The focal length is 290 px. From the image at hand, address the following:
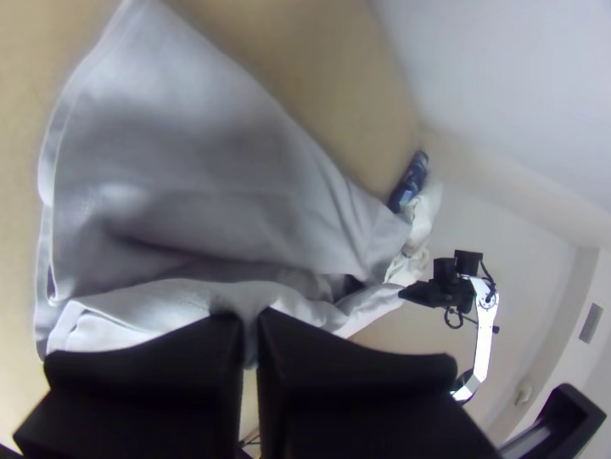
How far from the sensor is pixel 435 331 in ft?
5.025

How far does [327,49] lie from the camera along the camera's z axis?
0.241 metres

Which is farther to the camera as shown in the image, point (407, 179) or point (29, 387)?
point (407, 179)

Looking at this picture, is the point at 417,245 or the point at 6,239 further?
the point at 417,245

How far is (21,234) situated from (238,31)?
0.566ft

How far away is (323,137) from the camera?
0.941ft

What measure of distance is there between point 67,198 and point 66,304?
2.20 inches

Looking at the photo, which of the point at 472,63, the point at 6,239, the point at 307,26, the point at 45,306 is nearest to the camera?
the point at 6,239

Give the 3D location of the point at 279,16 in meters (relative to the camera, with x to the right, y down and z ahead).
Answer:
(-0.011, -0.159, 0.177)

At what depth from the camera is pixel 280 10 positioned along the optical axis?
17.6 centimetres

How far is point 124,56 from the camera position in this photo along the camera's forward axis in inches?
4.04

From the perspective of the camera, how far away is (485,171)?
124.6 centimetres

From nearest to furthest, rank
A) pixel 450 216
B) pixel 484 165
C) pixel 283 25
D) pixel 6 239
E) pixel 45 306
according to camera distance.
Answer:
pixel 6 239 → pixel 45 306 → pixel 283 25 → pixel 484 165 → pixel 450 216

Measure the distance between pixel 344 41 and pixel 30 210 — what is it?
307mm

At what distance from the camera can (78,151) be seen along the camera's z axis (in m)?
0.102

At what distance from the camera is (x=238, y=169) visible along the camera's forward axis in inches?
7.29

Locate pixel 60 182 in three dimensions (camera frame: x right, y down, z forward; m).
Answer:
(-0.111, -0.023, 0.099)

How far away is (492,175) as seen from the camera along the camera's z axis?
1240mm

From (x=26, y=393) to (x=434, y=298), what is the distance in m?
0.614

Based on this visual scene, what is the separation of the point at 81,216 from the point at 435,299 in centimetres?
58.0

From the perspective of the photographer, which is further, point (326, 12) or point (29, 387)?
point (326, 12)

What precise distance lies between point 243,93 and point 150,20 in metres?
0.077

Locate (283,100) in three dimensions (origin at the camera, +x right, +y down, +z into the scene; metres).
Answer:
(-0.014, -0.101, 0.215)
